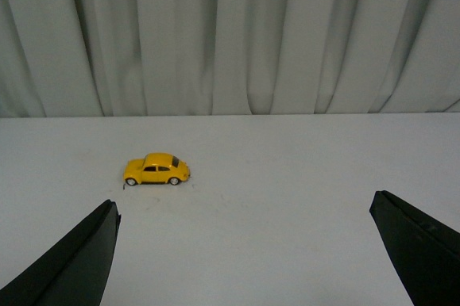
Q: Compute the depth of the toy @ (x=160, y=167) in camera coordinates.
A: 47.0 centimetres
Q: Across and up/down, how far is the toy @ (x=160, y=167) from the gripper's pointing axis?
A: 7.6 centimetres to the left / 21.2 centimetres down
